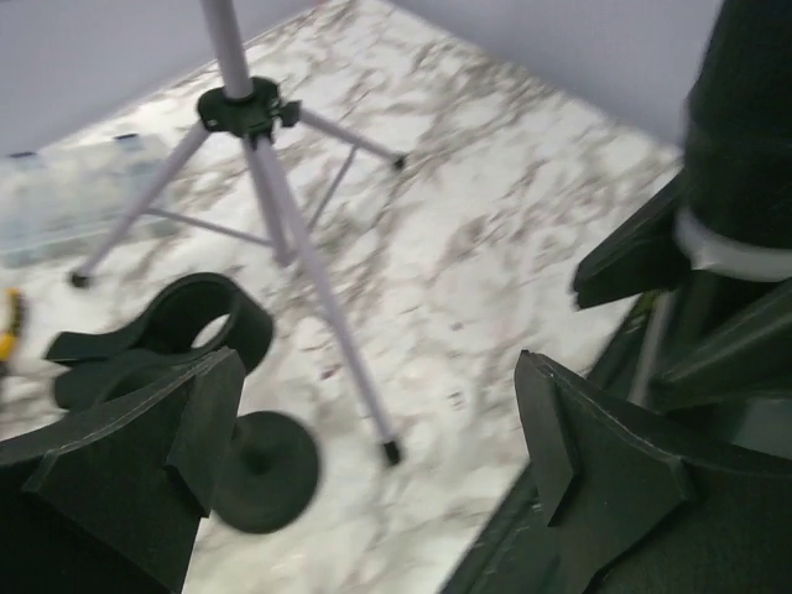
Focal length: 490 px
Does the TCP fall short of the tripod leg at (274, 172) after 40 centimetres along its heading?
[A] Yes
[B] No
B
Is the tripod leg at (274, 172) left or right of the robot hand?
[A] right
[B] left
B
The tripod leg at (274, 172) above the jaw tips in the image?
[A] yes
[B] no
A
